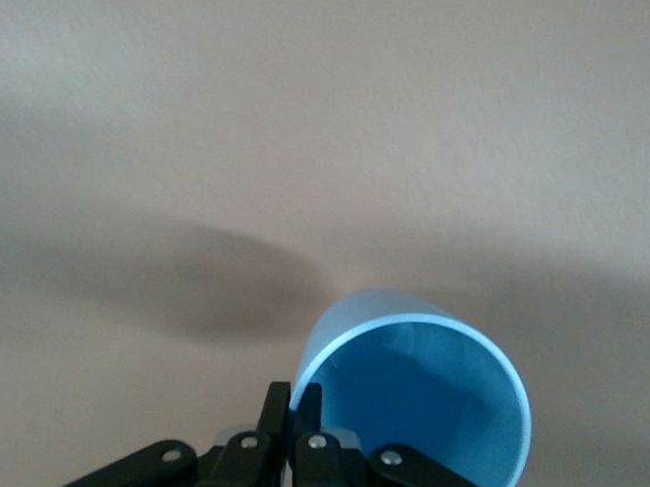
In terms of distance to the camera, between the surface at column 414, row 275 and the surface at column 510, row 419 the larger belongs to the surface at column 414, row 275.
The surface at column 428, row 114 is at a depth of 11 in.
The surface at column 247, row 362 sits 12 in from the camera.
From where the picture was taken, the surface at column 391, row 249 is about 12 in away.
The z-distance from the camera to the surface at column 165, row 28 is 10 in.
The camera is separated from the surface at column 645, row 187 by 12 in.
